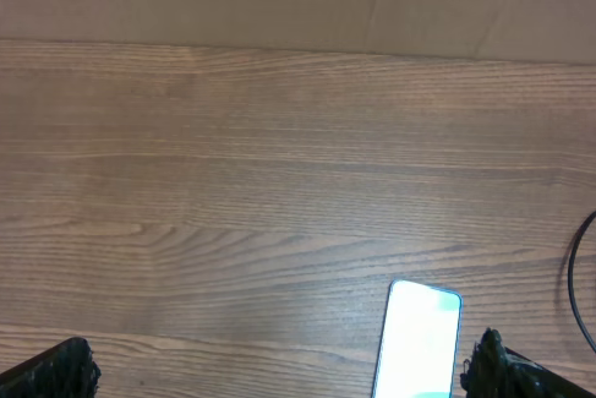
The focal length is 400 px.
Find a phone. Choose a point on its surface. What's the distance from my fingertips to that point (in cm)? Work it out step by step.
Where the fingertips would meet: at (284, 362), depth: about 9.5 cm
Phone: at (414, 377), depth: about 39.8 cm
Ahead = object depth - fingertip depth = 39.8 - 9.5 = 30.3 cm
Right of the fingertips: about 12.7 cm
Down from the fingertips: about 12.4 cm
Straight-line distance = sqrt(ahead^2 + right^2 + down^2) = sqrt(30.3^2 + 12.7^2 + 12.4^2) = 35.1 cm
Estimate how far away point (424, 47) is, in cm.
51.2
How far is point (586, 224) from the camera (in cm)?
45.1
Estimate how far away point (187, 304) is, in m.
0.430
